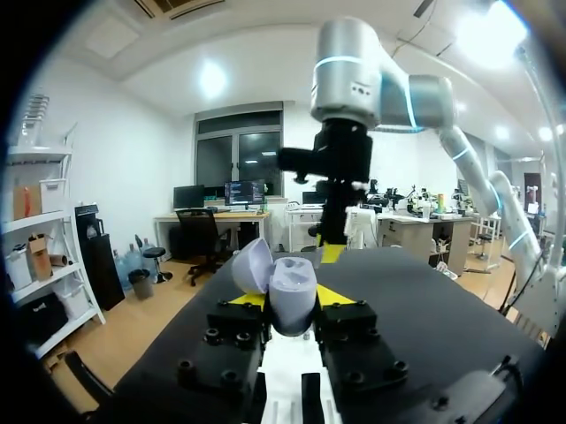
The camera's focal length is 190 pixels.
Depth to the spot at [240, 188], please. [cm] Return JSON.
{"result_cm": 241.3}
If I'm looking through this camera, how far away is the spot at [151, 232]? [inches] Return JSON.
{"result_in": 83.7}
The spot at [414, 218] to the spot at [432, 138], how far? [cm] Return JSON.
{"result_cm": 229.1}
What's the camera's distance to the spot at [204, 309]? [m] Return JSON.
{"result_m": 0.326}
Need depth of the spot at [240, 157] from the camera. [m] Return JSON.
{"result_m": 2.970}
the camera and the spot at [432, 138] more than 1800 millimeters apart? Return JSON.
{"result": true}
